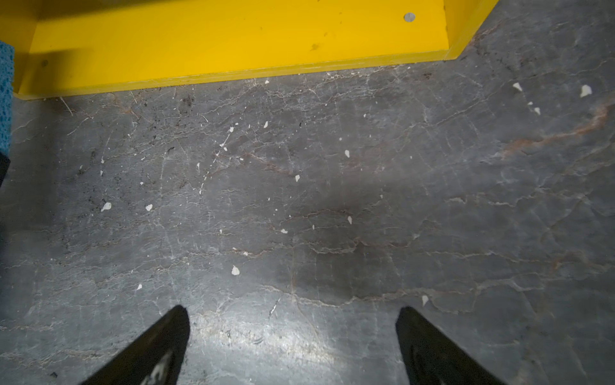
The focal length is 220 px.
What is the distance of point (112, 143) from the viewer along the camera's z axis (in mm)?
242

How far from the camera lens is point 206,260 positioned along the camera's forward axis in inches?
7.95

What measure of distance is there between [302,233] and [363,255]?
0.054m

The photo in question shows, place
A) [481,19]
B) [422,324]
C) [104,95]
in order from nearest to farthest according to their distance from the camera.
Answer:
1. [422,324]
2. [481,19]
3. [104,95]

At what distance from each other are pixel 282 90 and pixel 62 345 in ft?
1.047

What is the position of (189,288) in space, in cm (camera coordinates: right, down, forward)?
(-9.9, 8.2, 20.0)

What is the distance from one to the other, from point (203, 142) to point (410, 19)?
228 mm

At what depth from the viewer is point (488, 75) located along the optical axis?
0.190 m

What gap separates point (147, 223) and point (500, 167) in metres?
0.325

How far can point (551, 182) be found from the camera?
0.553 feet

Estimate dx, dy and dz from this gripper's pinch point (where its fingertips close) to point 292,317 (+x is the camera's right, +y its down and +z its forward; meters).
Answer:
(-0.004, 0.047, 0.086)

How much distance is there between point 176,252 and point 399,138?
0.231 m

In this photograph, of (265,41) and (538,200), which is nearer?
(538,200)

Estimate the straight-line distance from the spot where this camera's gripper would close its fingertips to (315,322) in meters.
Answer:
0.097

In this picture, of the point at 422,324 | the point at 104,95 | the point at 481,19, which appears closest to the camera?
the point at 422,324

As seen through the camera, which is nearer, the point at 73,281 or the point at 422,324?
the point at 422,324

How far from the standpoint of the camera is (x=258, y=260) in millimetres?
194

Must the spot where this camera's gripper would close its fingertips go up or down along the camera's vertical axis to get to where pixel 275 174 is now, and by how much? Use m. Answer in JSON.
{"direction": "up", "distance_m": 0.067}

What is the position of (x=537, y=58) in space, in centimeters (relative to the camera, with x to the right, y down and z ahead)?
(20.8, -10.8, 18.6)

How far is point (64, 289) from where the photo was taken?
22.0 cm

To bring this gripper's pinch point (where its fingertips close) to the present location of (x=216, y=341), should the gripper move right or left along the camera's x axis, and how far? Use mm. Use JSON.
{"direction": "left", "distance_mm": 70}

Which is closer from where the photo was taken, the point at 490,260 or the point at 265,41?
the point at 490,260

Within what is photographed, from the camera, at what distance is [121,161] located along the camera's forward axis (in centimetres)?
23.6

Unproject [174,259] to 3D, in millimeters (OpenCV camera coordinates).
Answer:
(-117, 59, 207)

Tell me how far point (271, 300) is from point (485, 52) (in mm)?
281

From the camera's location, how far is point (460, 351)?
0.067 meters

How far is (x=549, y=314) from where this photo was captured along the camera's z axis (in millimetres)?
154
